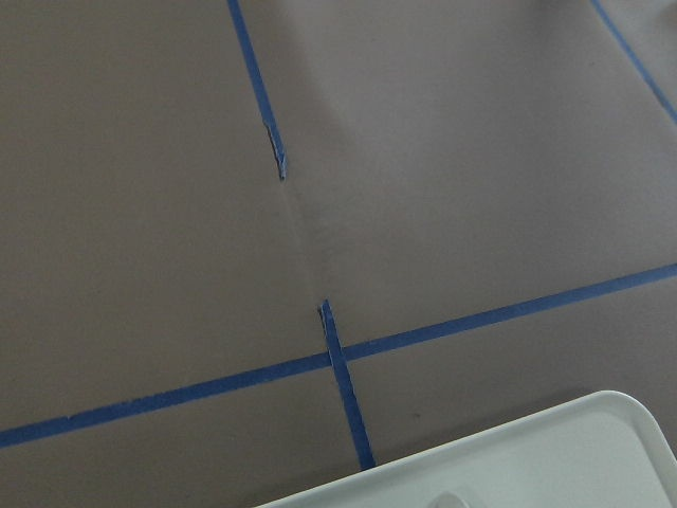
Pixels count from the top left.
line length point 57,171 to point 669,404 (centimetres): 47.8
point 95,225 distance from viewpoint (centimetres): 34.6
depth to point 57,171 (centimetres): 35.8
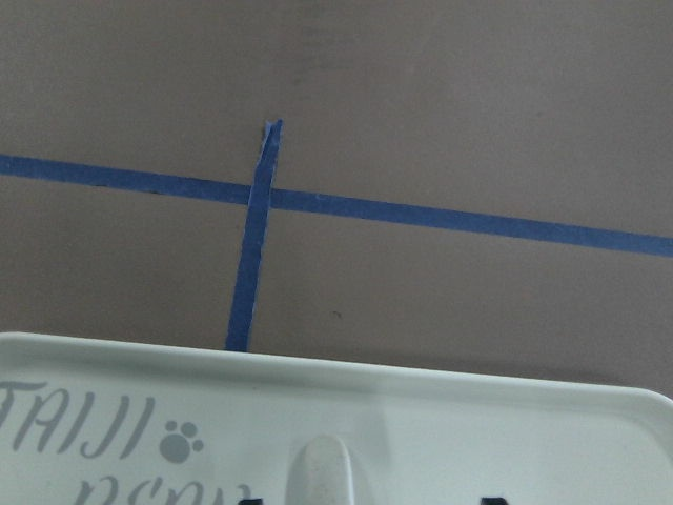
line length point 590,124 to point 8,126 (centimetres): 28.5
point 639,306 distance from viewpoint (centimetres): 22.6
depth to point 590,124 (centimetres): 25.4
